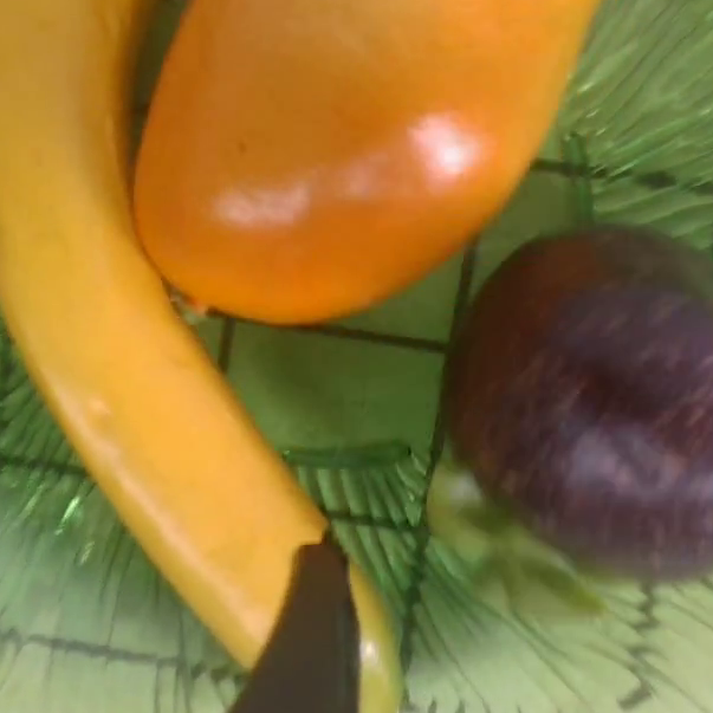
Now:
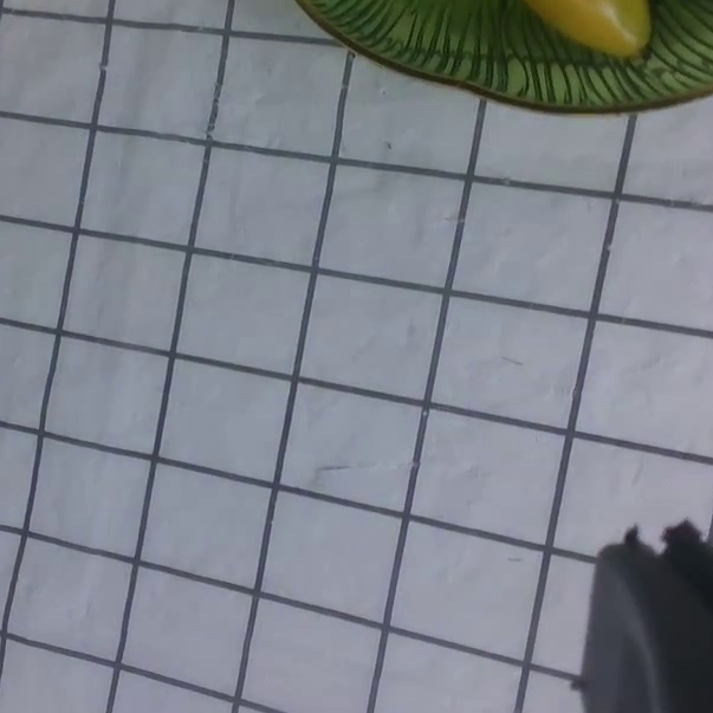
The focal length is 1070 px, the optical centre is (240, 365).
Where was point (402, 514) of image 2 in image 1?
out of view
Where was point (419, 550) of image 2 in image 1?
out of view
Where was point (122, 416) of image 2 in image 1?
out of view
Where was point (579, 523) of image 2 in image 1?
out of view
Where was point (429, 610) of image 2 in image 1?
out of view
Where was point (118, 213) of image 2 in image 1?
out of view
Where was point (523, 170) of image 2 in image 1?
out of view
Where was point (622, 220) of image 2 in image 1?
out of view
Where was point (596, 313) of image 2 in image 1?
out of view
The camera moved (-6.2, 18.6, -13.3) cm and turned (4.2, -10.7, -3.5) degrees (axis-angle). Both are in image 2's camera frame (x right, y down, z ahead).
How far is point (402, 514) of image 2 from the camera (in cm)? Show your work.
Same point in image 1: out of view, so can't triangulate
Estimated depth ≈ 38.2 cm
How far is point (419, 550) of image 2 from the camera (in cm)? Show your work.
Same point in image 1: out of view, so can't triangulate
Estimated depth ≈ 38.0 cm
